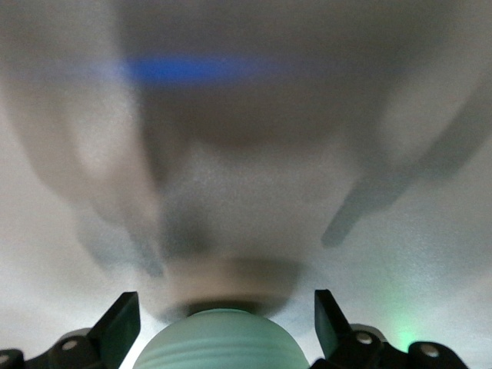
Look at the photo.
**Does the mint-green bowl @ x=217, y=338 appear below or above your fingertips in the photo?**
below

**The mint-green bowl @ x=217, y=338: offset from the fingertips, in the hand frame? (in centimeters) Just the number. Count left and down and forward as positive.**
(+0.4, +1.0, -2.5)

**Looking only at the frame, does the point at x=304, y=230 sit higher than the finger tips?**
yes

